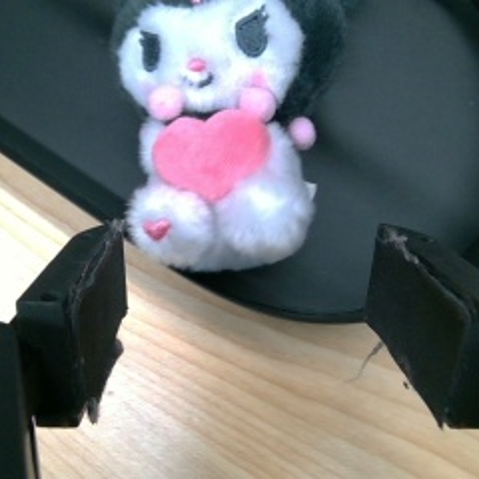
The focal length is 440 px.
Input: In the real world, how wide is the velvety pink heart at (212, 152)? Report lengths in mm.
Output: About 29 millimetres.
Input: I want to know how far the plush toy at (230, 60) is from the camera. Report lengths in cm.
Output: About 12.2 centimetres.
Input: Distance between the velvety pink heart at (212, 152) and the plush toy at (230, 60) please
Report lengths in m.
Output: About 0.028 metres.
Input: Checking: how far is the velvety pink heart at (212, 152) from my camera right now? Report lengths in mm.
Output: About 116 millimetres.
